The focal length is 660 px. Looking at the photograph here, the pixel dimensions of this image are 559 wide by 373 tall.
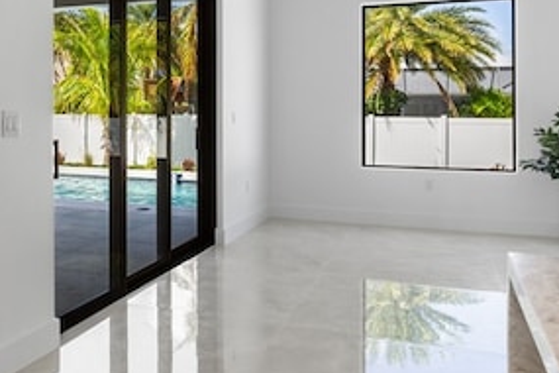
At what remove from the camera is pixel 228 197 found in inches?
244

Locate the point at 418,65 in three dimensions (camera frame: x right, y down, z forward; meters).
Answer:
(1.54, -1.39, 7.76)

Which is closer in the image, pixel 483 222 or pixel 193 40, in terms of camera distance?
pixel 193 40

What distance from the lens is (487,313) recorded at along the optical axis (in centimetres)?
439

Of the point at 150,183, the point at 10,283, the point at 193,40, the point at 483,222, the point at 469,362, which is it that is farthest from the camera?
the point at 483,222

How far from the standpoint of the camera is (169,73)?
5.22 metres

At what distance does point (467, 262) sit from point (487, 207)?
5.21 ft

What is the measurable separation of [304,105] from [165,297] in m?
3.71

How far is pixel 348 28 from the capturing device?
24.1 feet

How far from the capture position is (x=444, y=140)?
7.71 metres

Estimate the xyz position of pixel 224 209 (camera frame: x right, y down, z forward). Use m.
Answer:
(-0.52, 0.20, 6.11)

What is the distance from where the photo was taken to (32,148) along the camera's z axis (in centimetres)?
316

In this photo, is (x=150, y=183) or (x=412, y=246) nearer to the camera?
(x=150, y=183)

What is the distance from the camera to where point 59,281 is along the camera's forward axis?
383 cm

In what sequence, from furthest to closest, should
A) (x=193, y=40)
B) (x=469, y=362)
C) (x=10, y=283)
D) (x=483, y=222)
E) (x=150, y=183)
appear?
(x=483, y=222)
(x=193, y=40)
(x=150, y=183)
(x=469, y=362)
(x=10, y=283)

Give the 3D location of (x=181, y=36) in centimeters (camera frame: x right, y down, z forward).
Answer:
(-83, -127, 544)

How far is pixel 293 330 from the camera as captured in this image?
3867 mm

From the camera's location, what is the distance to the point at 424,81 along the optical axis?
25.5 feet

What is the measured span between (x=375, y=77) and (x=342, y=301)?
3.83 m

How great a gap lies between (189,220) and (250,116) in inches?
63.1

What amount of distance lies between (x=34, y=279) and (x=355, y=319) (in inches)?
75.2

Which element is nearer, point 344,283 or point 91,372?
point 91,372

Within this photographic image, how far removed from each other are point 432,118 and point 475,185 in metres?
0.96
